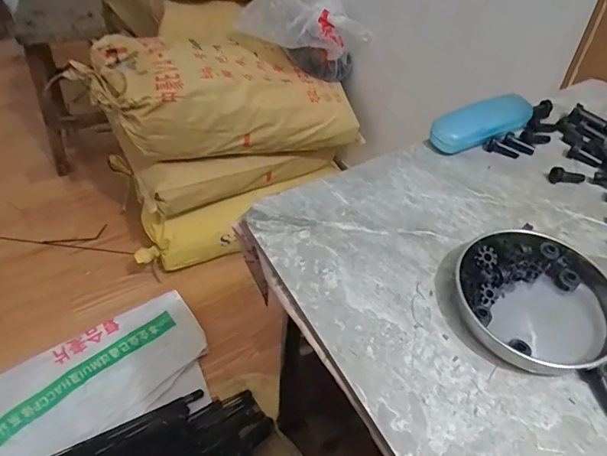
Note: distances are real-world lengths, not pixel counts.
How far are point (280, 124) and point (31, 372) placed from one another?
2.941 ft

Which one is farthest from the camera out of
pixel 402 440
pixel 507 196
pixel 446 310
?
pixel 507 196

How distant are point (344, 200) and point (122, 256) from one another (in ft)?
3.620

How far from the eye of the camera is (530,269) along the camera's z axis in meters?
0.438

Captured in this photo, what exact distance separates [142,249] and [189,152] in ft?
1.011

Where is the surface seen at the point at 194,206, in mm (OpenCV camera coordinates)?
(-297, -57, 1241)

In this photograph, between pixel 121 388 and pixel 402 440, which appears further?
pixel 121 388

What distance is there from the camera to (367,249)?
1.482 ft

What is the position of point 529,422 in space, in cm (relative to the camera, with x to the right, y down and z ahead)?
(17.4, 15.0, 35.0)

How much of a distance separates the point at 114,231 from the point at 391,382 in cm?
130.9

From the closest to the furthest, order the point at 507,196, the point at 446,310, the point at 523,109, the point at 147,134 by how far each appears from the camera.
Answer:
the point at 446,310 < the point at 507,196 < the point at 523,109 < the point at 147,134

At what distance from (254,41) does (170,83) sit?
309 mm

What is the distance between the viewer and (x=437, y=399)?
358 millimetres

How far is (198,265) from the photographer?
1370 mm

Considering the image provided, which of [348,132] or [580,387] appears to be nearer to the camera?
[580,387]

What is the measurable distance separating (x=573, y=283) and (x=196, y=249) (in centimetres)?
106.6

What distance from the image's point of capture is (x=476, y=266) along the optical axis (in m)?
0.422

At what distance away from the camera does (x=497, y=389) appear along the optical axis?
1.198 ft

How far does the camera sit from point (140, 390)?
1113mm

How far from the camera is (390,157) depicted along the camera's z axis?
555 millimetres

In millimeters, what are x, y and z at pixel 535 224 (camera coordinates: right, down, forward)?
(250, -4, 489)

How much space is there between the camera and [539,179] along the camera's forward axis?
0.543 metres

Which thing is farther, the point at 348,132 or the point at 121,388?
the point at 348,132
